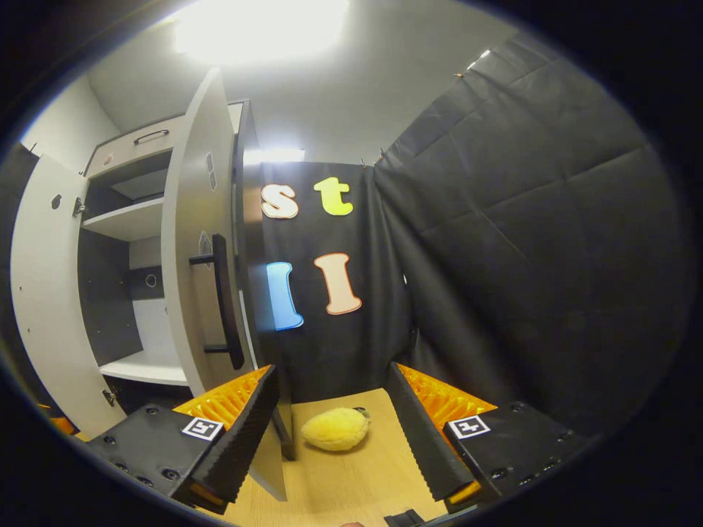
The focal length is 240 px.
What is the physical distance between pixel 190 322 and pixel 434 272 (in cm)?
90.9

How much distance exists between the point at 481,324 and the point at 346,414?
0.565 m

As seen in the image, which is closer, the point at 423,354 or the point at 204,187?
the point at 204,187

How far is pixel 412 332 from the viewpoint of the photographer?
103.8 cm

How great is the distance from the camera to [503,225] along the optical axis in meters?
0.590

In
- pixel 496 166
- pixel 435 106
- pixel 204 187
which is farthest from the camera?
pixel 435 106

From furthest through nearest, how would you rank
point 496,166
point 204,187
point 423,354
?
point 423,354
point 496,166
point 204,187

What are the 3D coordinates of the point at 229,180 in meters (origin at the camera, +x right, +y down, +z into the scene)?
(-0.234, -0.187, 0.386)

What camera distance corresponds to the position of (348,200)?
3.807 ft

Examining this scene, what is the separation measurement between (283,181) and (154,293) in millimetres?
830

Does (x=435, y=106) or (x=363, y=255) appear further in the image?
(x=363, y=255)

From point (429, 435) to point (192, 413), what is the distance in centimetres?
10.7

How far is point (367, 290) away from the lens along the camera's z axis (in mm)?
1059

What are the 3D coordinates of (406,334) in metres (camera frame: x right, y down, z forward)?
(0.259, 0.370, 1.027)

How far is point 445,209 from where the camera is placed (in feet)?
2.651

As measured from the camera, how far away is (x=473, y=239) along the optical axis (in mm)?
710

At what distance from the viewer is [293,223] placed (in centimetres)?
101.7

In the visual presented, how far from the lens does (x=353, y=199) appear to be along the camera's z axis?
117.1 centimetres

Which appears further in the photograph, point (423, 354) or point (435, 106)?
point (423, 354)

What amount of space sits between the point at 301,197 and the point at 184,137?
3.083ft

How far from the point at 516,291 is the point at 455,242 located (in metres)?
0.304

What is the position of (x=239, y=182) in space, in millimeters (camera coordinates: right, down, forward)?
(-216, -182, 396)

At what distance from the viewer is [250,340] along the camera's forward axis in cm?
37.8
